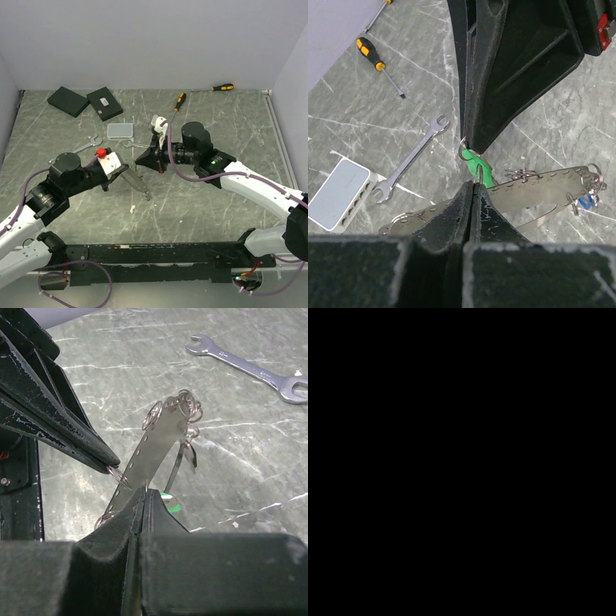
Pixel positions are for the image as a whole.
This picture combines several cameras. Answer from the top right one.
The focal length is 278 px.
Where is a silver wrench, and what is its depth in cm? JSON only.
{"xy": [407, 160], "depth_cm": 44.0}
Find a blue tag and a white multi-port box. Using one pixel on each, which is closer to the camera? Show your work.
Blue tag: pixel (584, 204), depth ≈ 34.6 cm
White multi-port box: pixel (337, 194), depth ≈ 41.7 cm
Comparison: 34.6 < 41.7
Closer: blue tag
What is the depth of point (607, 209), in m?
0.343
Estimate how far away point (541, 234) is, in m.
0.347
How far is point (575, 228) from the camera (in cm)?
34.2
